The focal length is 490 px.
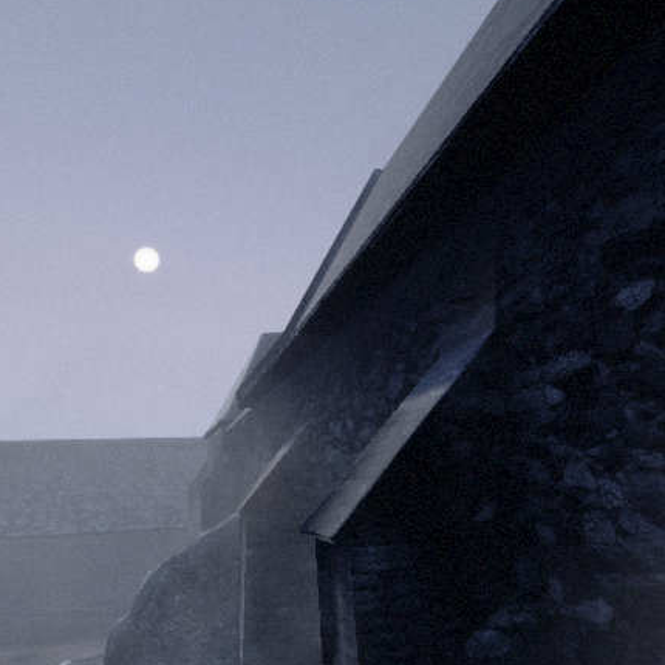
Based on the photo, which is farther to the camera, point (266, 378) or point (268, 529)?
point (266, 378)

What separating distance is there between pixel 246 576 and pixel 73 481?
1227 inches

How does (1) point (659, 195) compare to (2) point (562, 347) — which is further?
(2) point (562, 347)

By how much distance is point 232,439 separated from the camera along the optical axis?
18.9 metres

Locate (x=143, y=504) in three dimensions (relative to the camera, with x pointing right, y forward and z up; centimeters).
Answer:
(-1257, 3119, -1139)

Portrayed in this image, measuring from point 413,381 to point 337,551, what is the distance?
1.83 metres

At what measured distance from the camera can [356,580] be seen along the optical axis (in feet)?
8.37

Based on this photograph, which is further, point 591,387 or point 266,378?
point 266,378

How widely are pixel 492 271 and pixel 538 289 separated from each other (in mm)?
438

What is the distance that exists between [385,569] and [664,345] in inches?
64.9

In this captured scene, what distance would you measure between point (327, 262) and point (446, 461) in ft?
35.4

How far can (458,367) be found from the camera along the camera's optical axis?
3.24m

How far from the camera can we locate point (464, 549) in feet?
9.14

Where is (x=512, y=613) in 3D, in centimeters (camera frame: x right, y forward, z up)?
(94, 277, -150)

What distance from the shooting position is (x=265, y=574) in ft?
20.9

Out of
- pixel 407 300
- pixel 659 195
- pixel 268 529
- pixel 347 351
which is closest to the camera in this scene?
pixel 659 195

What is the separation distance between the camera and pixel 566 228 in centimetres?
277

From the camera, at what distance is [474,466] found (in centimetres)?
292

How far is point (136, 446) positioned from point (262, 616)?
33777 millimetres

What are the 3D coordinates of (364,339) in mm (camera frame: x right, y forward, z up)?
(303, 5309, -76)

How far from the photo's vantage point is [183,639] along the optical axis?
8.74 meters

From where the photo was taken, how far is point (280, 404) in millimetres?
8932

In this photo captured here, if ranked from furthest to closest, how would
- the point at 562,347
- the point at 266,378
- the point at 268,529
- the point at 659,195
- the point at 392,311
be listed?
the point at 266,378, the point at 268,529, the point at 392,311, the point at 562,347, the point at 659,195
